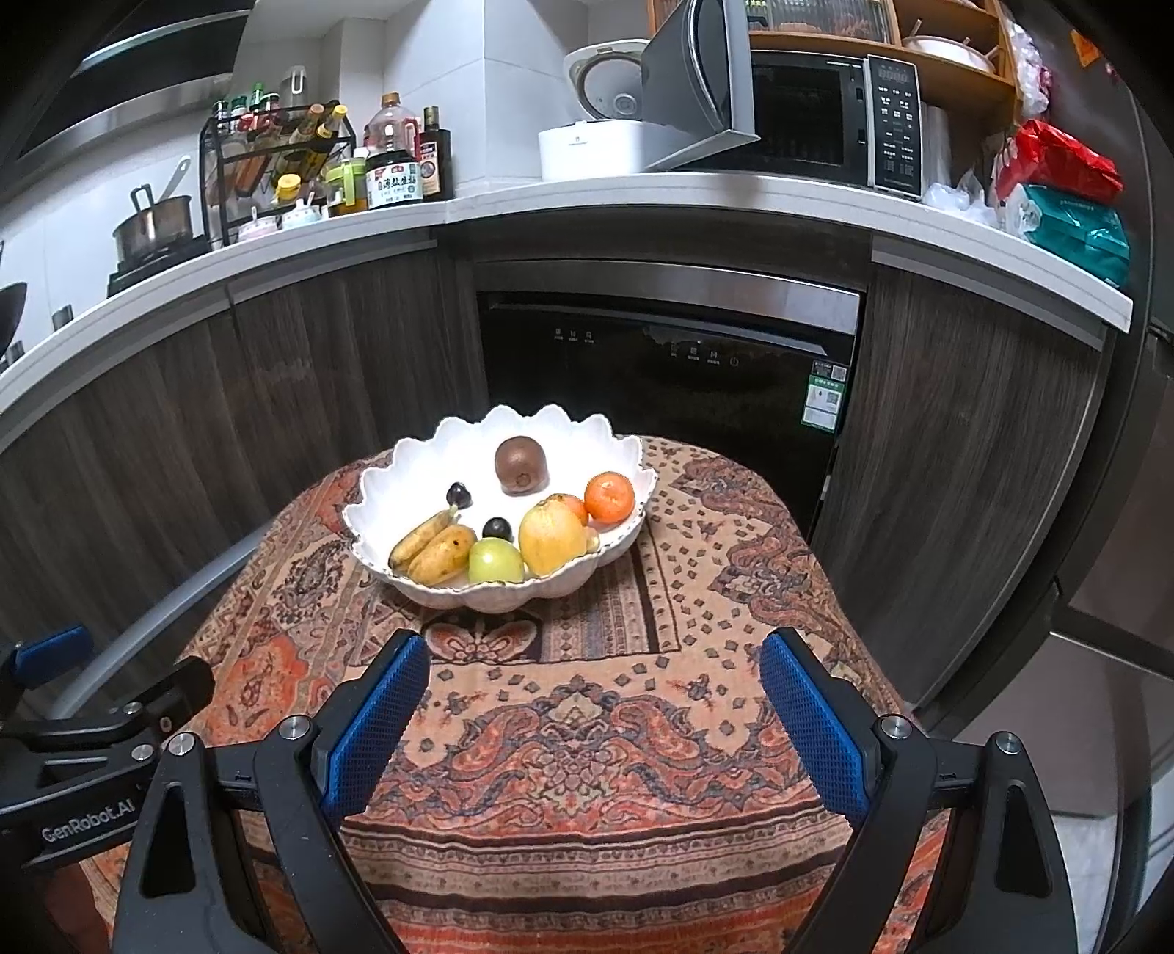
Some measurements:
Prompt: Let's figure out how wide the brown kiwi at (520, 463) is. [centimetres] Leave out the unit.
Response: 5

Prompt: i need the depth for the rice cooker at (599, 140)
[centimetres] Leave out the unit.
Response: 64

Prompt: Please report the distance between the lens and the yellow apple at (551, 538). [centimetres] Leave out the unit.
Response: 34

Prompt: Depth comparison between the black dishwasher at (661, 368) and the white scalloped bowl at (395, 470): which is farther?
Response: black dishwasher

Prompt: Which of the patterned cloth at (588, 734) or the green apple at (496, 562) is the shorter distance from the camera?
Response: patterned cloth

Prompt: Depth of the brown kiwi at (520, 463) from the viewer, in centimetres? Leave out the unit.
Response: 46

